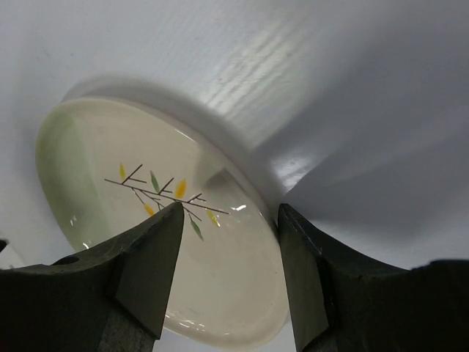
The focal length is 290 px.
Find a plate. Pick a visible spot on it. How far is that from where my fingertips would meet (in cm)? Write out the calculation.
Where the fingertips would meet: at (230, 210), depth ~ 14.9 cm
Plate: at (116, 160), depth ~ 17.9 cm
Forward = object depth - fingertip depth = 17.9 - 14.9 = 3.0 cm
Right of the fingertips ~ -7.3 cm
Down from the fingertips ~ -2.7 cm
Distance = sqrt(forward**2 + right**2 + down**2) = sqrt(3.0**2 + (-7.3)**2 + (-2.7)**2) = 8.3 cm
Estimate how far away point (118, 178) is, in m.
0.187
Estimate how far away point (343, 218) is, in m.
0.135
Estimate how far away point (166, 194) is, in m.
0.175
